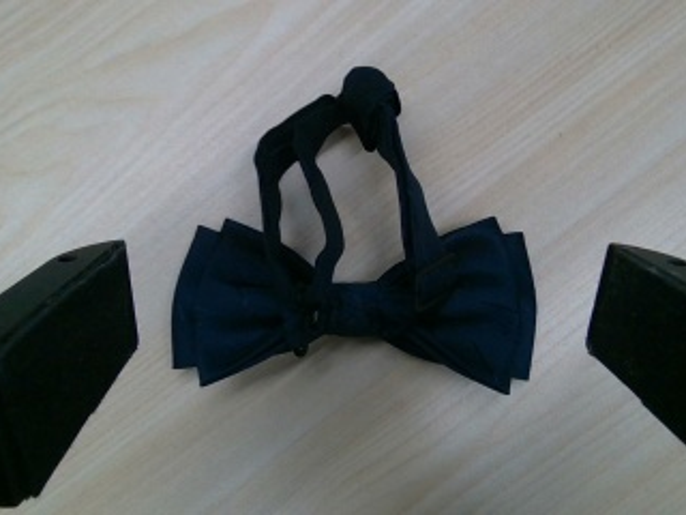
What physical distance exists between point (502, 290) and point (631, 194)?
0.199 ft

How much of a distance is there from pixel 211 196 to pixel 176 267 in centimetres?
2.8

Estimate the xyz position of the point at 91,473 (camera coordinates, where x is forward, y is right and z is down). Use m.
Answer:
(0.154, -0.085, 0.073)

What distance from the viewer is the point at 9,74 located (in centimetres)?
17.1

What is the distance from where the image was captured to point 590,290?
159 millimetres

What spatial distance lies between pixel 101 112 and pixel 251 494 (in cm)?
14.5

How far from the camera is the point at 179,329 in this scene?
0.151 meters

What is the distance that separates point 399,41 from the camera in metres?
0.170

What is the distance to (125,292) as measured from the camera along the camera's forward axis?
0.089m

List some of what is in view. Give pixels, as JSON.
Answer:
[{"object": "flat dark navy bow tie", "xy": [359, 299]}]

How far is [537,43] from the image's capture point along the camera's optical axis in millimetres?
169

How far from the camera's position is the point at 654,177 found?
0.163 meters

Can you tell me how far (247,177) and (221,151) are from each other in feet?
0.045

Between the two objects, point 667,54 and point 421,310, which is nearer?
point 421,310

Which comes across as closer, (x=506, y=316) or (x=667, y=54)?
(x=506, y=316)

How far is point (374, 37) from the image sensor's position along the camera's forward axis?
171mm

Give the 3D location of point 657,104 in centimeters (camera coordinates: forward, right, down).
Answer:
(16.6, 11.1, -5.4)

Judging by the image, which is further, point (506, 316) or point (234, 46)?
point (234, 46)
